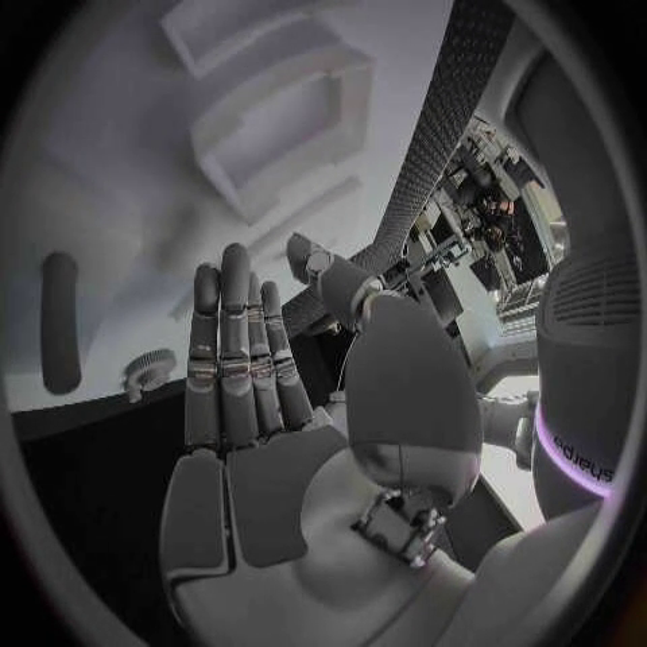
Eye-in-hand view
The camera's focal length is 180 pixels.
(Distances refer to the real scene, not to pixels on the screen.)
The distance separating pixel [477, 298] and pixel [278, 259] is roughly 366.5 centimeters.
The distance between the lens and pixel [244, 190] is 8.0 centimeters.
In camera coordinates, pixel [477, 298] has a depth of 245.5 centimeters.
